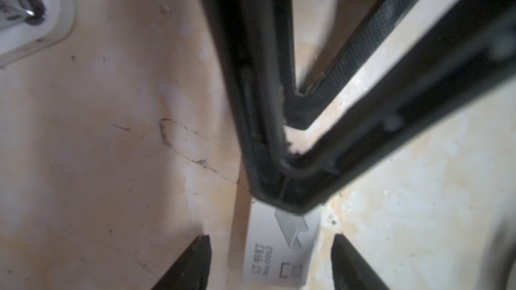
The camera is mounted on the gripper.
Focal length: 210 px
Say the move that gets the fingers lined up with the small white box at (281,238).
right by 0.6 centimetres, up by 0.3 centimetres
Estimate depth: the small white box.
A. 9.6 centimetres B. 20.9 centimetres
A
